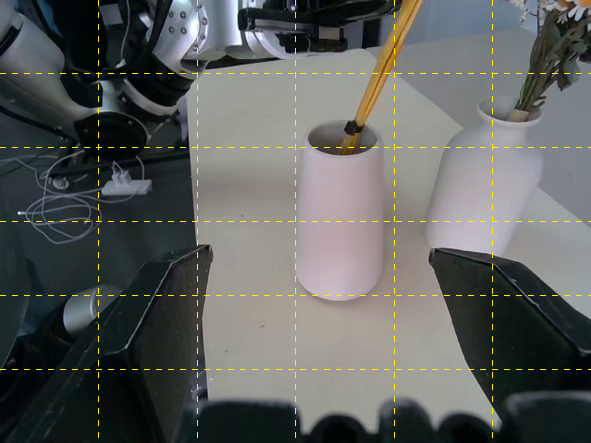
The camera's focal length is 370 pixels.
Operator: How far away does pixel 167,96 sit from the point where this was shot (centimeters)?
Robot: 34.6
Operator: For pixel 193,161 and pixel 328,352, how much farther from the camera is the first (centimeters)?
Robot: 21.3
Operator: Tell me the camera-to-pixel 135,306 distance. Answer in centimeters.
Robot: 6.4
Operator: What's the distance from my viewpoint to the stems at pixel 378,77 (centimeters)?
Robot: 22.5
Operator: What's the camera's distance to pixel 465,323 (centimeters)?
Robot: 8.7
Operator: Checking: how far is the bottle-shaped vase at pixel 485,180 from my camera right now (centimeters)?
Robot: 28.2
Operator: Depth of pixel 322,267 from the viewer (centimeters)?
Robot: 29.2
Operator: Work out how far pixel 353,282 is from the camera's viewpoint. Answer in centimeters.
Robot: 29.5
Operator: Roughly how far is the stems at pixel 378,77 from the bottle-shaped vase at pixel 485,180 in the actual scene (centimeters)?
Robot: 12.6
